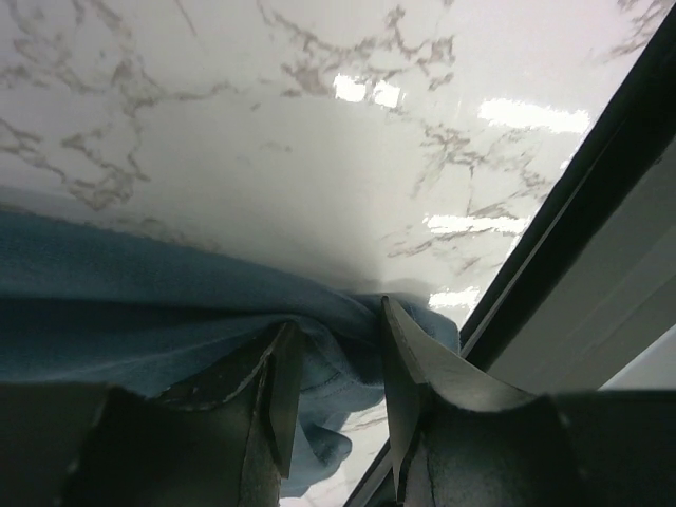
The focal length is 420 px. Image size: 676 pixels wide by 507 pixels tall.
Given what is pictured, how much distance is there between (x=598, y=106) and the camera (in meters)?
0.122

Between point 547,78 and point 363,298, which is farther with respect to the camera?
point 363,298

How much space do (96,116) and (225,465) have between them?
7.6cm

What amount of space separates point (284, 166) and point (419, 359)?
0.059 metres

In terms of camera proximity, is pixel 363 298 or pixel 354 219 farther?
pixel 363 298

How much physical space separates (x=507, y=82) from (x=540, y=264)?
0.091 meters

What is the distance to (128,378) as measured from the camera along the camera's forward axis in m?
0.139

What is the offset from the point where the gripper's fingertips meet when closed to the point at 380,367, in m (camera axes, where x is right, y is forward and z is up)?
(0.016, 0.017, -0.026)

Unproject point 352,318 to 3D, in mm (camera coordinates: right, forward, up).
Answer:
(3, 148, -22)

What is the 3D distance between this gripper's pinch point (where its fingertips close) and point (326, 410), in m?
0.069

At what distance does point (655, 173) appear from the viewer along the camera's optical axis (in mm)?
148

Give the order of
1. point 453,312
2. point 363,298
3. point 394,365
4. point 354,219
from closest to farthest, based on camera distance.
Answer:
point 394,365, point 354,219, point 363,298, point 453,312

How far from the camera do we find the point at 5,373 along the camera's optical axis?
0.113m

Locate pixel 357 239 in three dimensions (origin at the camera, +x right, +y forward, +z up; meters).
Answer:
(0.004, 0.135, 0.005)

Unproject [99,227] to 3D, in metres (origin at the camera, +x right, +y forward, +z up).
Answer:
(-0.064, 0.107, 0.007)

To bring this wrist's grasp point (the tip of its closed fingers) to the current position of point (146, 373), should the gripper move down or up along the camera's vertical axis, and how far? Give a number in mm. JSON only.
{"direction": "down", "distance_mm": 22}

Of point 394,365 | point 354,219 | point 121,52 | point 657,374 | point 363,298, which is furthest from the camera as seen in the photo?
point 657,374

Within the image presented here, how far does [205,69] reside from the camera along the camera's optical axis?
0.287 feet

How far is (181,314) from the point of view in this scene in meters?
0.129

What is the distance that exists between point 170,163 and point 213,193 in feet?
0.044

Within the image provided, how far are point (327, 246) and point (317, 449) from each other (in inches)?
4.81

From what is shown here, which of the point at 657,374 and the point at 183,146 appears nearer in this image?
the point at 183,146

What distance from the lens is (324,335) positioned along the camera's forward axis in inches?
5.94

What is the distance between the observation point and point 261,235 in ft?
0.403

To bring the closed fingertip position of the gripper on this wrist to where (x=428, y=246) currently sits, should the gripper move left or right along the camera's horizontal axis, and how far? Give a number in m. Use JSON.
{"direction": "right", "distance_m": 0.031}

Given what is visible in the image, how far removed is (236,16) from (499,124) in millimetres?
75

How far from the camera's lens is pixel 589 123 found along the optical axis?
126 millimetres
